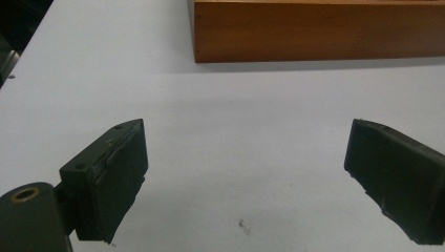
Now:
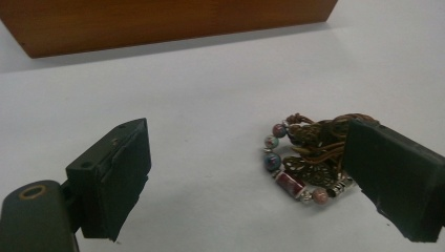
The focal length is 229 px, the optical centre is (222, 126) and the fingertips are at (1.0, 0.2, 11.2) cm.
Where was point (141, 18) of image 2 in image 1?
[295, 39]
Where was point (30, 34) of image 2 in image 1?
[206, 43]
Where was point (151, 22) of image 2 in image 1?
[302, 43]
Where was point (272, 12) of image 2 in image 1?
[408, 43]
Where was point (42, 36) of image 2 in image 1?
[214, 46]
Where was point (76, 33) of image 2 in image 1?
[239, 46]
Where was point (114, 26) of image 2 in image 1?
[271, 43]
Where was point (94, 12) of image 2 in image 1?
[263, 30]
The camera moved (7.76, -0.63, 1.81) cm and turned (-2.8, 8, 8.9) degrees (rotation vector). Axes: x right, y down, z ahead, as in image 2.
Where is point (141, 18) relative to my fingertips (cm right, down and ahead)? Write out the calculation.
Match in image 1: (295, 39)
Lens distortion: small
With the camera's turn undone = (295, 39) rotated by (2.8, -8, -8.9) degrees = (247, 21)
Parallax in x = 247 - 141 = 106 px
Pixels from centre = 247 - 222 = 25 px
Depth = (focal length × move right - pixels from centre × move ahead) / parallax = (229 × 7.76 - 25 × 1.81) / 106 = (1777.04 - 45.25) / 106 = 1731.79 / 106 = 16.3 cm
Right of the camera ≈ -5.9 cm
Down from the camera ≈ -7.8 cm
Offset = (right, down, depth) - fingertips = (-5.9, -7.8, 16.3) - (1.0, 0.2, 11.2) = (-6.9, -8.0, 5.1) cm
Between the fingers? no
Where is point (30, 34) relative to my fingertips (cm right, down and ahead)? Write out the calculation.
Match in image 1: (206, 43)
Lens distortion: small
With the camera's turn undone = (206, 43) rotated by (2.8, -8, -8.9) degrees = (159, 34)
Parallax in x = 159 - 30 = 129 px
Pixels from centre = 159 - 222 = -63 px
Depth = (focal length × move right - pixels from centre × move ahead) / parallax = (229 × 7.76 - (-63) × 1.81) / 129 = (1777.04 - (-114.03)) / 129 = 1891.07 / 129 = 14.7 cm
Right of the camera ≈ -12.5 cm
Down from the camera ≈ -6.0 cm
Offset = (right, down, depth) - fingertips = (-12.5, -6.0, 14.7) - (1.0, 0.2, 11.2) = (-13.5, -6.2, 3.5) cm
Between the fingers? no
